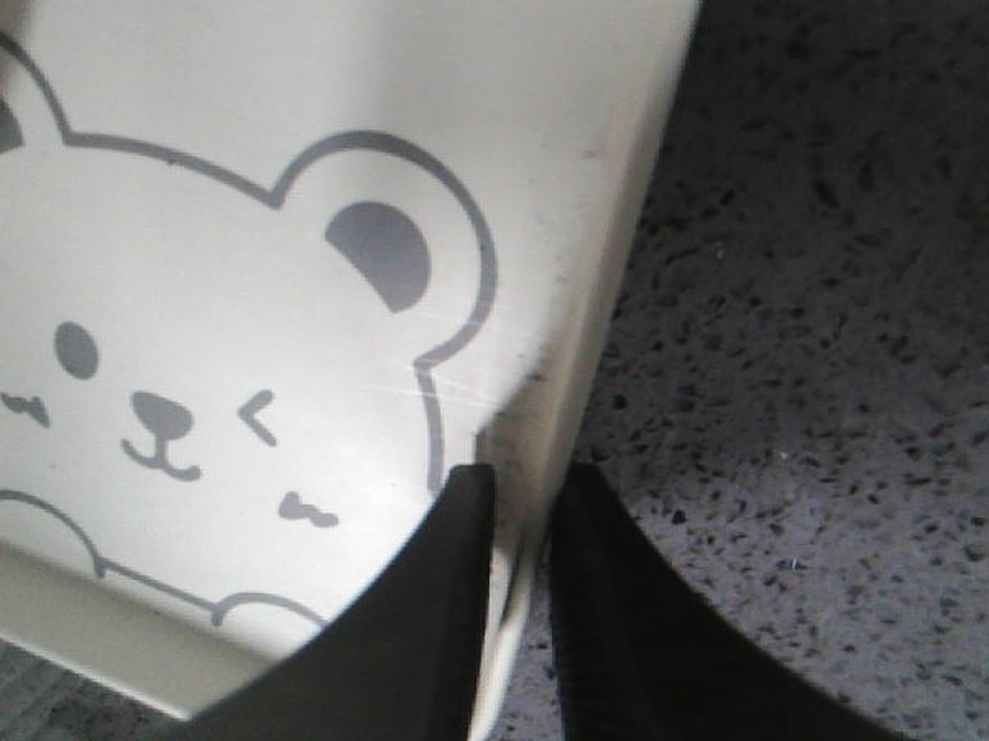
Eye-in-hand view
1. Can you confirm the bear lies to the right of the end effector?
No
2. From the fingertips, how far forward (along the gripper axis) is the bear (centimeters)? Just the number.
2.8
